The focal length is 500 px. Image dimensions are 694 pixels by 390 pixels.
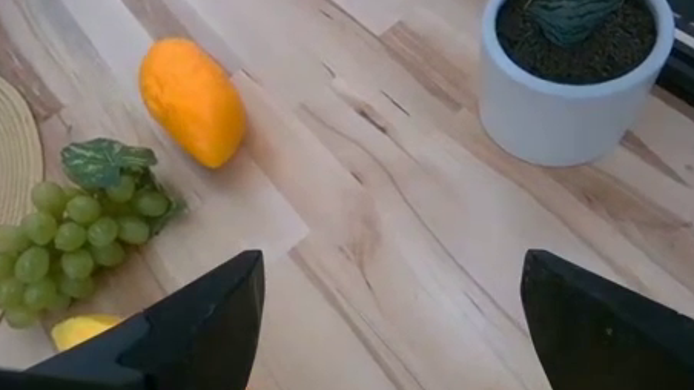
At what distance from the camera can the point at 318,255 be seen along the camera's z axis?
308 millimetres

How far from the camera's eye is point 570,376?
8.7 cm

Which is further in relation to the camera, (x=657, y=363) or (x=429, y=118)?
(x=429, y=118)

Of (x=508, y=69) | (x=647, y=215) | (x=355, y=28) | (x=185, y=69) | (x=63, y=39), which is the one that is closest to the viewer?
(x=508, y=69)

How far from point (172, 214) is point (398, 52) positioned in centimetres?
19.6

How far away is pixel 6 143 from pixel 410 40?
332 mm

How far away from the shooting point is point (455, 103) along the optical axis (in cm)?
33.6

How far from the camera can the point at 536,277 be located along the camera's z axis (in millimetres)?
99

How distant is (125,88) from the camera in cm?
40.5

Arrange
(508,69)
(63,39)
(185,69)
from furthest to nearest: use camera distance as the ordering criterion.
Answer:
(63,39) > (185,69) > (508,69)

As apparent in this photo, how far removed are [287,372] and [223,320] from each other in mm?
217

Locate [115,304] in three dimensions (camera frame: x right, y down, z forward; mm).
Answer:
(-149, 70, 321)

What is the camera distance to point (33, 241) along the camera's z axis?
0.30 meters

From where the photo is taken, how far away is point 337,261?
304 mm

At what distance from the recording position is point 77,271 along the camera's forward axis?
0.995ft

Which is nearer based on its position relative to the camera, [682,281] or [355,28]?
[682,281]

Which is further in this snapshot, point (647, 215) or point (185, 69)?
point (185, 69)

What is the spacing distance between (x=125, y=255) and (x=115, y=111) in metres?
0.13

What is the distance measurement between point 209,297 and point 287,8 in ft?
1.21

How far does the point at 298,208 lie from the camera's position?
325 mm

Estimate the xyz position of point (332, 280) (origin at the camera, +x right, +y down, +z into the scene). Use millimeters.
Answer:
(-9, 51, 300)

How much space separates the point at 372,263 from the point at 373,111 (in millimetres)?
110

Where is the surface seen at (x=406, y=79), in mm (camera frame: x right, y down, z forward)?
(42, -82, 353)
